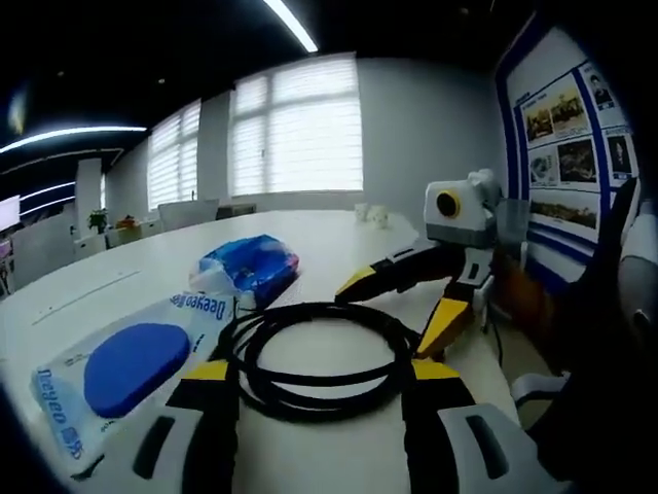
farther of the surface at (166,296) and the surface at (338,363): The surface at (166,296)
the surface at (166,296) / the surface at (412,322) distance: 30.3 centimeters
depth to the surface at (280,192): 233.0 centimeters
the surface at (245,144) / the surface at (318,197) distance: 123.0 centimeters
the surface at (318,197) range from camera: 220.2 centimeters
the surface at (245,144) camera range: 232.8 centimeters
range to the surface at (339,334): 17.9 centimeters
